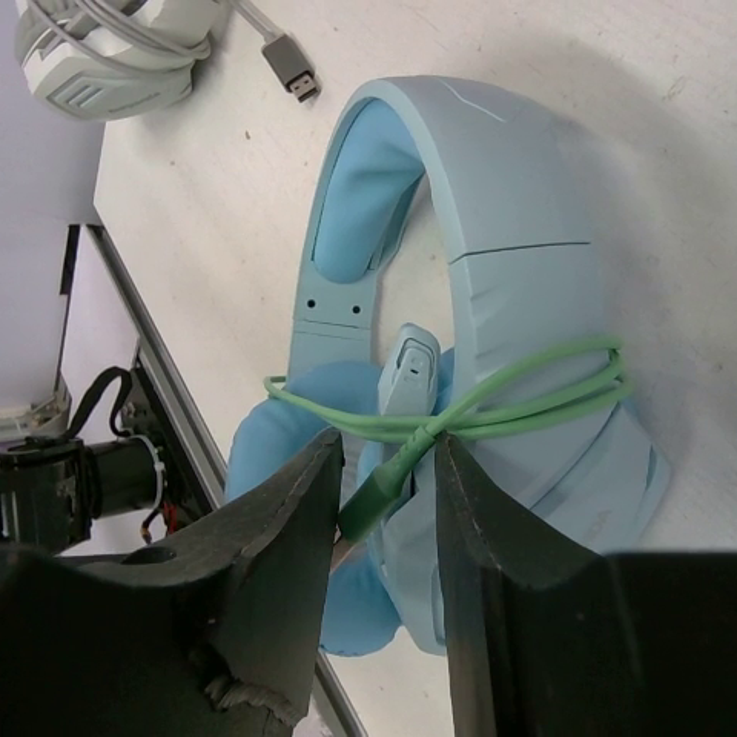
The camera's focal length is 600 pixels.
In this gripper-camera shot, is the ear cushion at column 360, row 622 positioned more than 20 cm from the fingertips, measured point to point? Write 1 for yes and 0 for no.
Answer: 0
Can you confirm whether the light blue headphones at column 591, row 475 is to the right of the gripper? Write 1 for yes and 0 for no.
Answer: 1
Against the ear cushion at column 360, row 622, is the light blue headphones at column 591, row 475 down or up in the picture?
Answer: Up.
